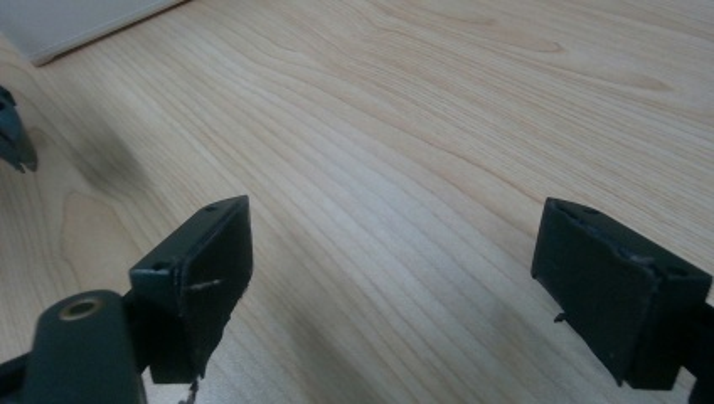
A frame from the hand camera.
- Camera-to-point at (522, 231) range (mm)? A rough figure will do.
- 129 mm.
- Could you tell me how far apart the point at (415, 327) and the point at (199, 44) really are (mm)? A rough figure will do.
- 203 mm.
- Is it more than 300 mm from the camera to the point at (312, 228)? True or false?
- False.
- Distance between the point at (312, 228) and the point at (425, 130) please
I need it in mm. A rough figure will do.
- 68 mm.
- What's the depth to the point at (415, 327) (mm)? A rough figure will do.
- 112 mm.
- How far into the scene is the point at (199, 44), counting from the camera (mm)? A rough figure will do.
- 218 mm.
